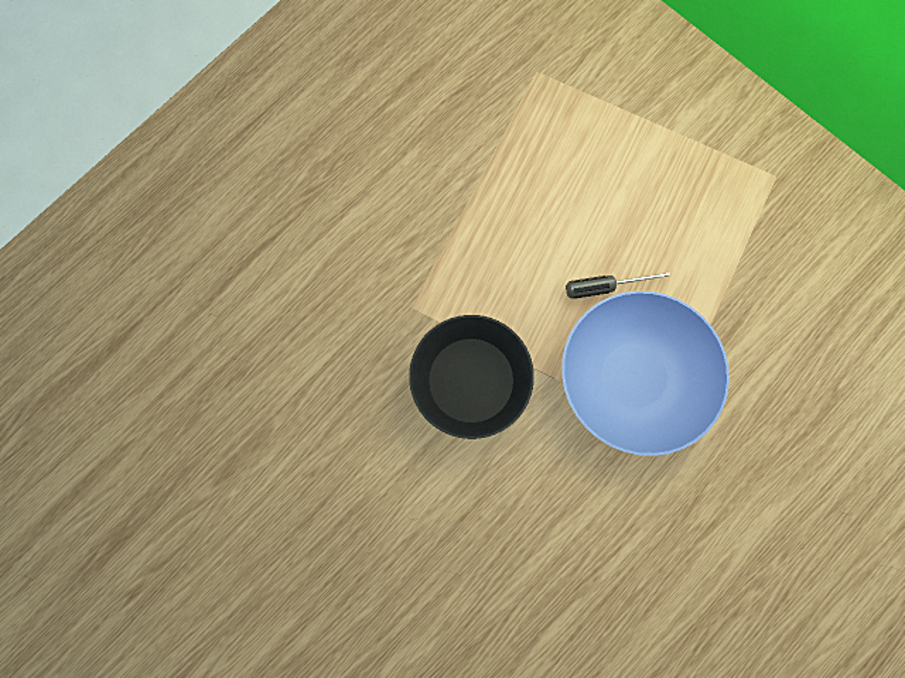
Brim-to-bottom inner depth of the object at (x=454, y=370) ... 2 inches
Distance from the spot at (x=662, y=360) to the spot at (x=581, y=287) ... 5 inches
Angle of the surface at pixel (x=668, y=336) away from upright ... 57°
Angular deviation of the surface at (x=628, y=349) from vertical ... 89°
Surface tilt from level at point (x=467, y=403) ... 0°
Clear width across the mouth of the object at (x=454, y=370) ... 5 inches
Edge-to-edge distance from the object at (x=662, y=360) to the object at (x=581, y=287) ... 1 inch
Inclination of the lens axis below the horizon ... 80°
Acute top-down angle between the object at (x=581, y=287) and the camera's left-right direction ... 9°
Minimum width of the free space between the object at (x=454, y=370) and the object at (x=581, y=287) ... 4 inches
